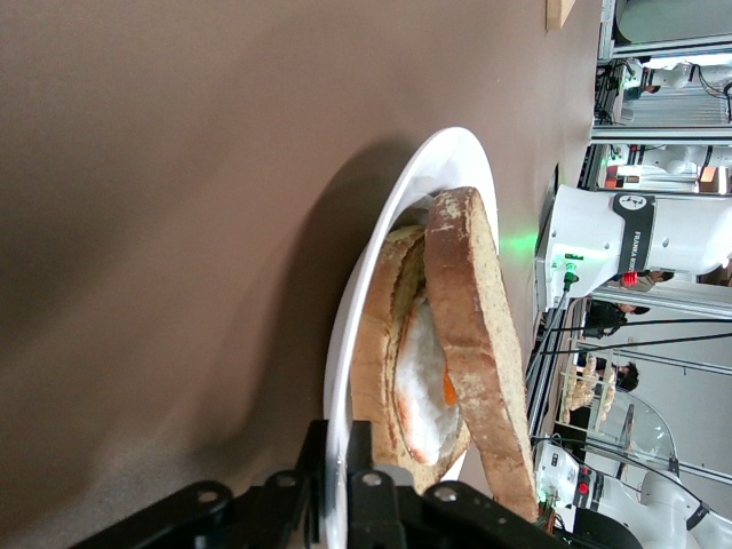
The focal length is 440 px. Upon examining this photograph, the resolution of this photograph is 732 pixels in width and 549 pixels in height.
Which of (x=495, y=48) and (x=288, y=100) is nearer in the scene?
(x=288, y=100)

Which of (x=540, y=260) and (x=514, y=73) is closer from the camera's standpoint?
(x=514, y=73)

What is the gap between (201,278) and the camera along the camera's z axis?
124 mm

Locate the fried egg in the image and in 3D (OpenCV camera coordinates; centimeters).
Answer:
(426, 383), at (2.5, 4.7, 19.9)

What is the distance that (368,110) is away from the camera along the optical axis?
7.47 inches

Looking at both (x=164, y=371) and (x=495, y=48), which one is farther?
(x=495, y=48)

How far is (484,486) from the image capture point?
19.45 inches

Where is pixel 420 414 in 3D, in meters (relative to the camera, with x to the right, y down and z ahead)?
(0.023, 0.060, 0.198)

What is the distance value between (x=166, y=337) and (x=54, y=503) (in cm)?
4.2

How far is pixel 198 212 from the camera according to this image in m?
0.120

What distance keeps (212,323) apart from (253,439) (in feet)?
0.162

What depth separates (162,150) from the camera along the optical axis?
0.354 feet

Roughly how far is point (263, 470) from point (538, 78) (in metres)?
0.508

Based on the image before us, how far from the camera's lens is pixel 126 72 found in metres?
0.097

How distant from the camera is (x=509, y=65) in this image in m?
0.382

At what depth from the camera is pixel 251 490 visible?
0.121 meters

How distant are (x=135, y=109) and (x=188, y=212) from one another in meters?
0.027

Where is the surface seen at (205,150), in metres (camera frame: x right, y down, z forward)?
(-0.044, -0.035, 0.119)
